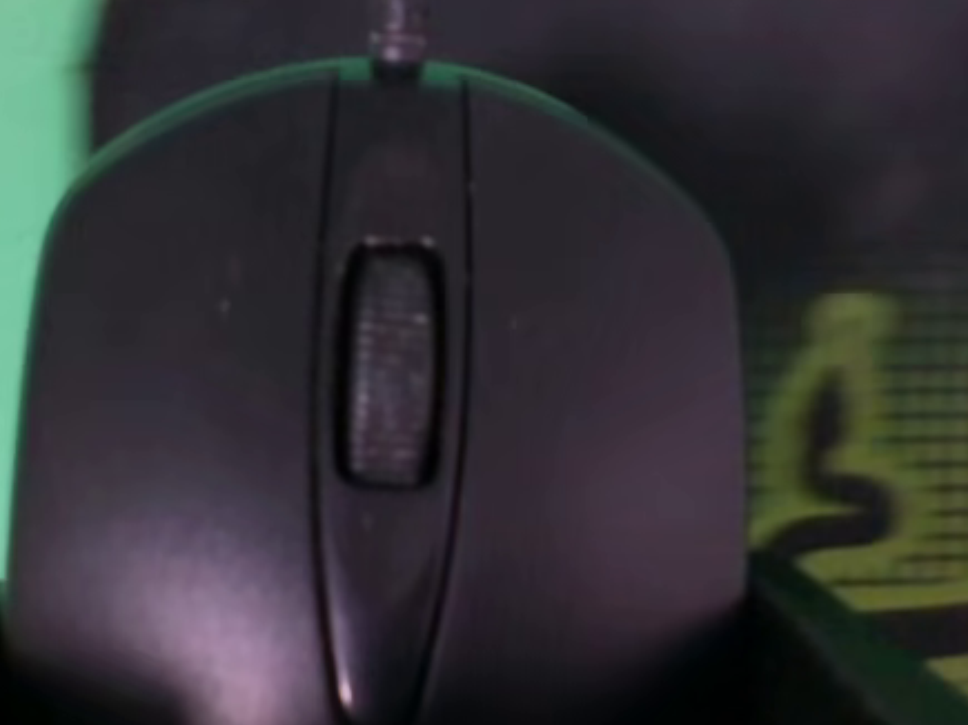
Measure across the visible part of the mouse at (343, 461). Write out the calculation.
Real span ≈ 5.6 cm
Edge pixels: (19, 458), (743, 466)
Span in the image = √((743 - 19)² + (466 - 458)²) = 724 px
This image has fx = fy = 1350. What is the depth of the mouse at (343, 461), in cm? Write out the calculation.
Distance = focal length × real span / span in the image = 1350 × 5.6 / 724 = 10.4 cm
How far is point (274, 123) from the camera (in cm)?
10.9
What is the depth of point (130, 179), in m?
0.109
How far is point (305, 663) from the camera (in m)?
0.098
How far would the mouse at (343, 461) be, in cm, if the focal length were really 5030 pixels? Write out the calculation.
Distance = focal length × real span / span in the image = 5030 × 5.6 / 724 = 38.9 cm
